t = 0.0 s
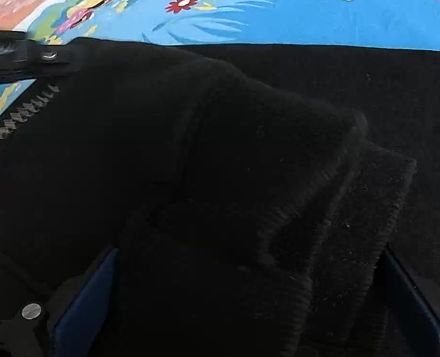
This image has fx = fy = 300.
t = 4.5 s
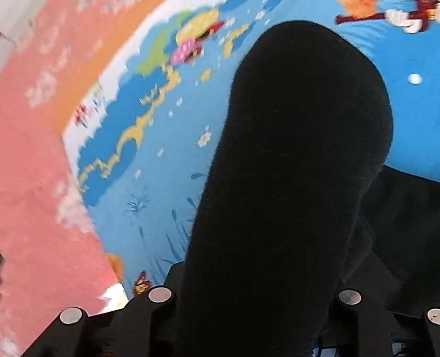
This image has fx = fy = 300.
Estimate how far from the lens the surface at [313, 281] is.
6.7 centimeters
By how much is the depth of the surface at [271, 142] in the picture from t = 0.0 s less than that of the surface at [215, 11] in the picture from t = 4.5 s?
35.5 centimeters
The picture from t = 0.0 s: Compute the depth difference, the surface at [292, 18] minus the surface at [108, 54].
5.2 centimeters
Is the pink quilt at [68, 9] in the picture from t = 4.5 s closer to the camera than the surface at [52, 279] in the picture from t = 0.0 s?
nope
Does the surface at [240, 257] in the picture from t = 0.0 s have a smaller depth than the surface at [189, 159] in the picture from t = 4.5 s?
yep
